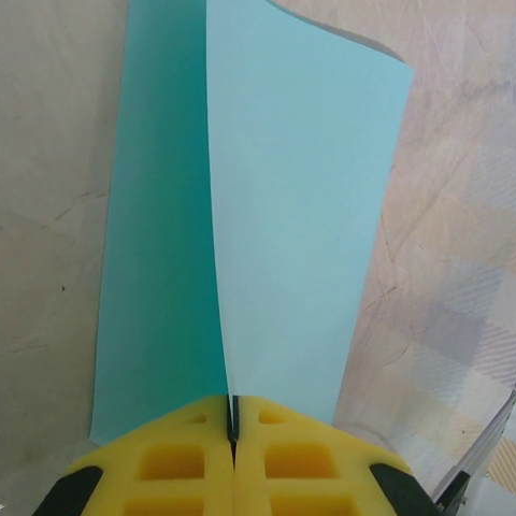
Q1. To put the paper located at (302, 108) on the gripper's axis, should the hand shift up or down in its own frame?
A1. Up.

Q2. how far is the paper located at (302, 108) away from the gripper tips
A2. 74mm.

